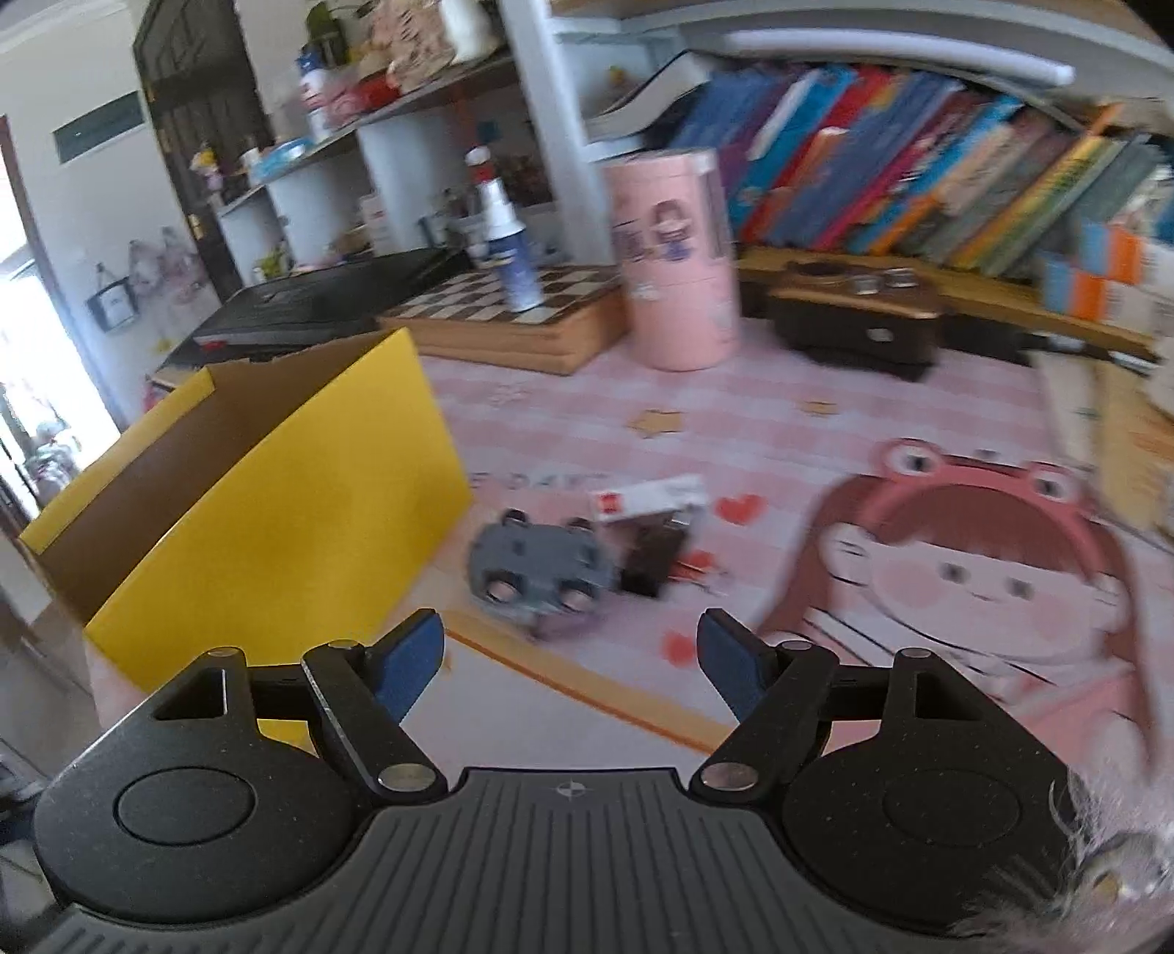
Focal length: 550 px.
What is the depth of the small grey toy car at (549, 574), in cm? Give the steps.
True size ~ 6.1 cm
Opposite edges: (467, 563), (614, 584)
Apparent size = sqrt((614 - 467)**2 + (584 - 563)**2) = 148 px
Depth = focal length * true size / apparent size = 550 * 6.1 / 148 = 22.7 cm
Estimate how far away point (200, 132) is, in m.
1.38
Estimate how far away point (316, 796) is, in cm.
5.0
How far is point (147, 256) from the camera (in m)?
1.76
